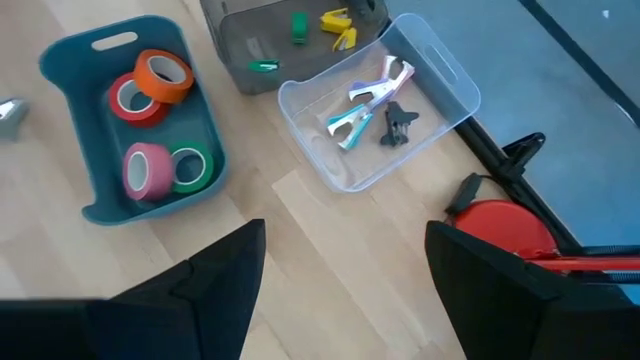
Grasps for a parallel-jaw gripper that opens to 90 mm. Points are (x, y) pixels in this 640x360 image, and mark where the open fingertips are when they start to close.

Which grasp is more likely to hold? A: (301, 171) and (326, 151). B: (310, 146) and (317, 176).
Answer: A

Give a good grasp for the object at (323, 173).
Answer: [[302, 162], [319, 149]]

